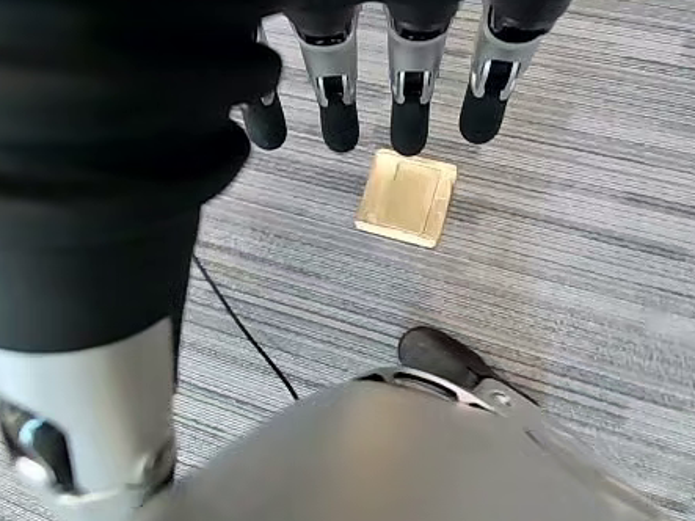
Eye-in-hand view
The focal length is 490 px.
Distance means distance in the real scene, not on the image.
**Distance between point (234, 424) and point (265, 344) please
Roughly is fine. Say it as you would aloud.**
four inches

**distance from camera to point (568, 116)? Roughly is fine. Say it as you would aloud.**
twenty-one inches

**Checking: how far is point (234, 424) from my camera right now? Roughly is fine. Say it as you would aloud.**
twenty-four inches

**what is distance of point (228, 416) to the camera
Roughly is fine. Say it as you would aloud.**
twenty-four inches

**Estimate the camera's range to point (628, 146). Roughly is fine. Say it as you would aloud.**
twenty inches

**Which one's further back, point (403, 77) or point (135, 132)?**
point (403, 77)

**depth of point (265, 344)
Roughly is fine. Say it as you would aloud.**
twenty-four inches

